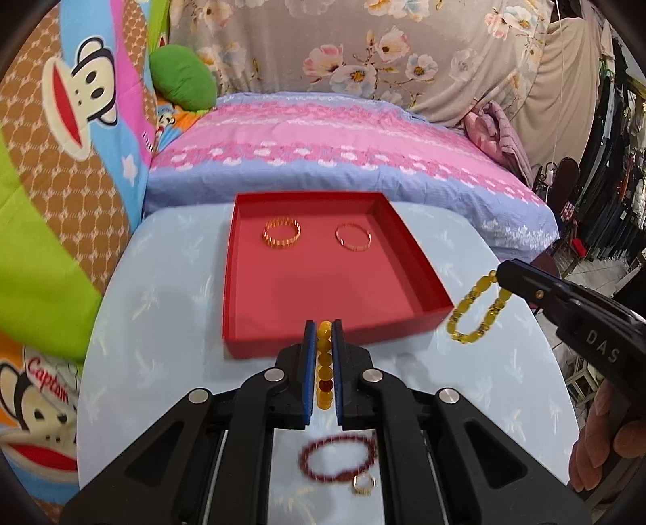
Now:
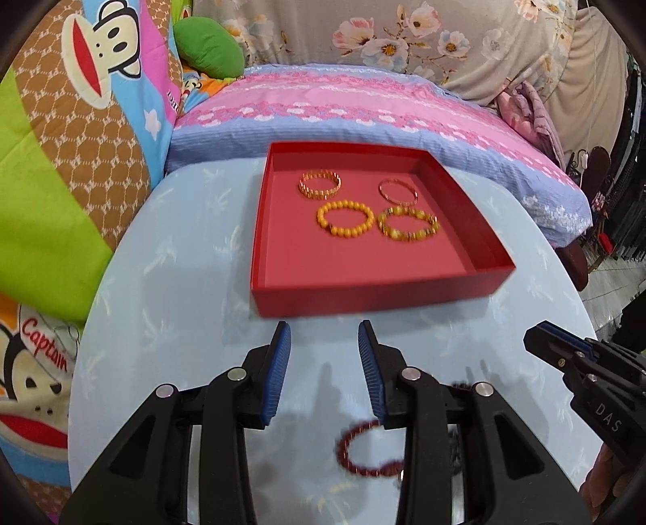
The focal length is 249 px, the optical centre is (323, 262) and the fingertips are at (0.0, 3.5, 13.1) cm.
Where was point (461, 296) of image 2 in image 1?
[409, 332]
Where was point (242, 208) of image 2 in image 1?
[213, 257]
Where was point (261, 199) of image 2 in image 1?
[229, 251]
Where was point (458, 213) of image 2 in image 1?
[407, 254]
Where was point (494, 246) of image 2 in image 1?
[437, 288]
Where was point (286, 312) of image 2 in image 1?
[253, 354]
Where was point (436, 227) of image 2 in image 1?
[387, 269]
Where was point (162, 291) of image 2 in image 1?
[150, 335]
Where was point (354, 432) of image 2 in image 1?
[311, 447]
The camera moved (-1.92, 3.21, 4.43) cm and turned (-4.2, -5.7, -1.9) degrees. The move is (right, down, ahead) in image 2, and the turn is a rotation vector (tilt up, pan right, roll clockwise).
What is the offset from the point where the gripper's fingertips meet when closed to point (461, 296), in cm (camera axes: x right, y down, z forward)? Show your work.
Match in image 1: (409, 332)
Lens distortion: too large to triangulate
Depth by eye ≈ 21.2 cm
Right of the camera ≈ 13.3 cm
Down from the camera ≈ 3.3 cm
From the fingertips = (right, down, depth) - fingertips = (13.3, 3.3, 21.2) - (0.0, 3.5, 13.1) = (13.3, -0.2, 8.1) cm
Between the fingers? no
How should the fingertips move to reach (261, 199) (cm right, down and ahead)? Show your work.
Match in image 1: (229, 251)
Lens distortion: too large to triangulate
Depth by eye ≈ 22.6 cm
Right of the camera ≈ -5.9 cm
Down from the camera ≈ -6.0 cm
From the fingertips = (right, down, depth) - fingertips = (-5.9, -6.0, 22.6) - (0.0, 3.5, 13.1) = (-5.9, -9.5, 9.5) cm
Between the fingers? no
